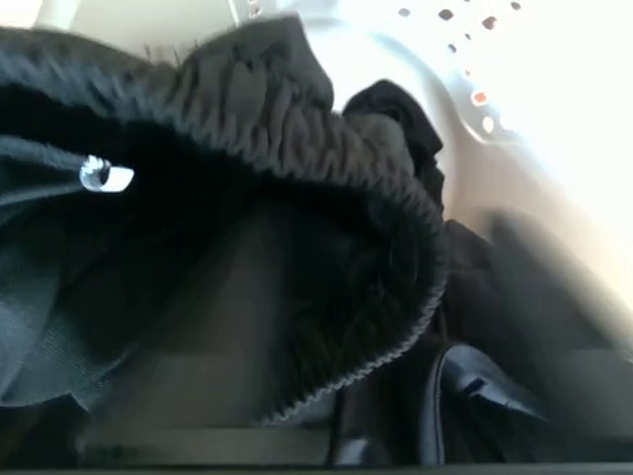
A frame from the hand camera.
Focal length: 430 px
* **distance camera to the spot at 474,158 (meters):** 0.45
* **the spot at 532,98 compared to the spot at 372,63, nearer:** spot at 532,98
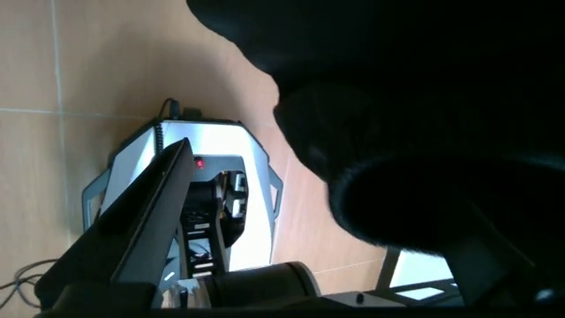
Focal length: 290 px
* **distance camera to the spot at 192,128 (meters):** 0.83
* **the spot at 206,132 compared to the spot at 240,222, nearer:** spot at 206,132
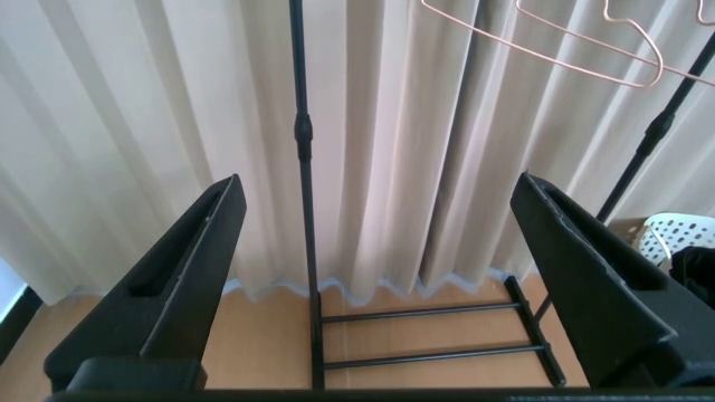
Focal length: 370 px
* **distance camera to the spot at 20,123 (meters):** 0.87
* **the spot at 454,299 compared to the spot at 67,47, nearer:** spot at 67,47
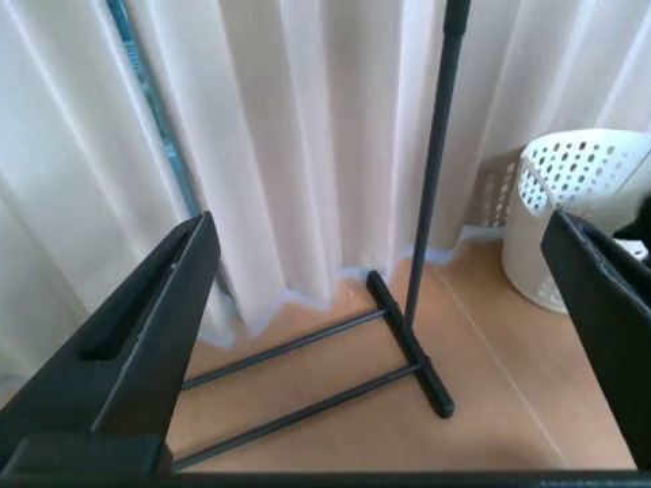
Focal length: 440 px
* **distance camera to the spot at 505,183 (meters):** 1.15
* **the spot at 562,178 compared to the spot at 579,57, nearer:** spot at 579,57
